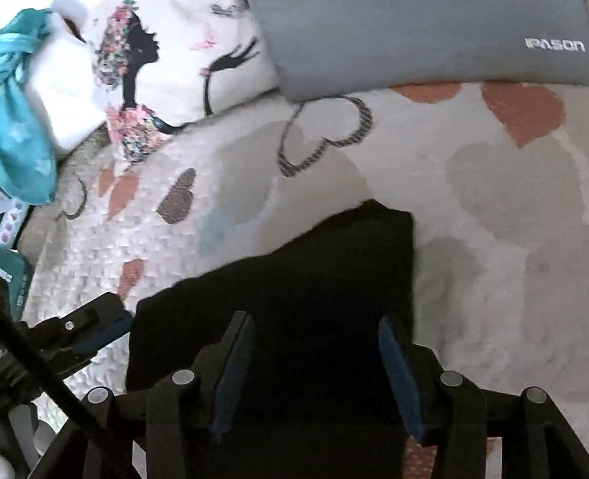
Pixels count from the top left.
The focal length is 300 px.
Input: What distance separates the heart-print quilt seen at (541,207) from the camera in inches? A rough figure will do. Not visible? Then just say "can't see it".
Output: ~6 inches
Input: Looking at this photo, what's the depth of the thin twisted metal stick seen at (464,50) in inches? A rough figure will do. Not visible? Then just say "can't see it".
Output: can't see it
